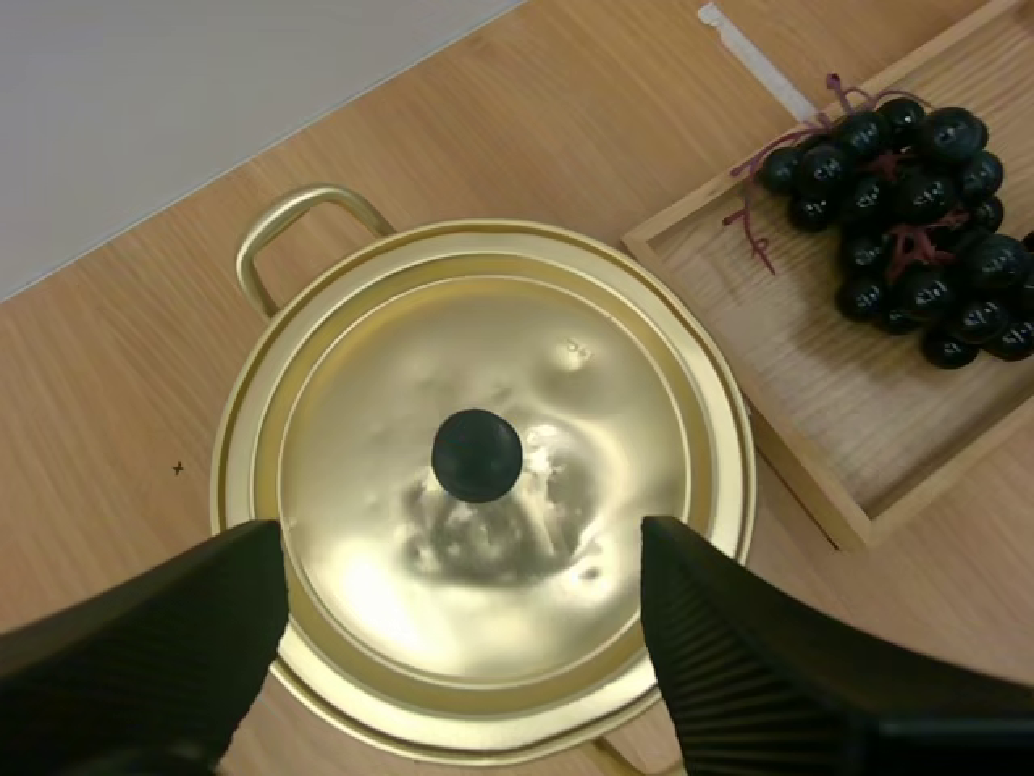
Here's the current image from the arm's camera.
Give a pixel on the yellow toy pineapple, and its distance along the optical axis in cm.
I don't see the yellow toy pineapple anywhere in the frame.
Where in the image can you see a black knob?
(477, 455)
